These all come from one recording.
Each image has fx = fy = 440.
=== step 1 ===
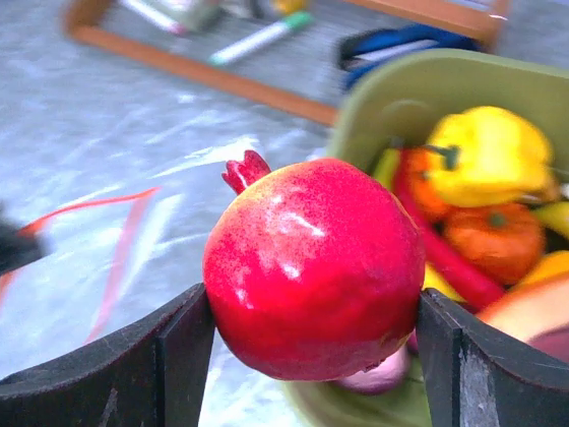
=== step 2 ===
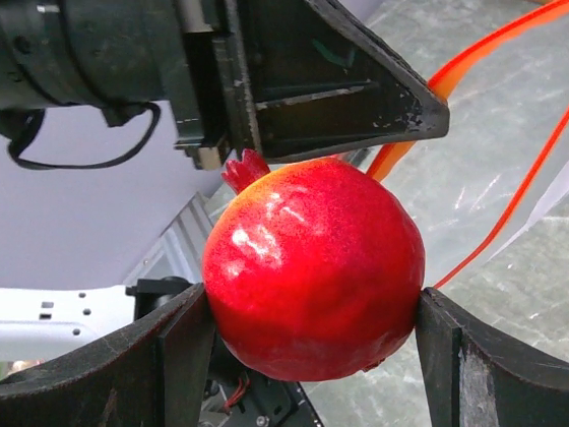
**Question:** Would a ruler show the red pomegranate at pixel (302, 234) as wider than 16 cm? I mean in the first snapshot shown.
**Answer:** no

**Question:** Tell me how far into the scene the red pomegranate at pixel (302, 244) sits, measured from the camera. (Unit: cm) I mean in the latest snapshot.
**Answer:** Estimated at 12 cm.

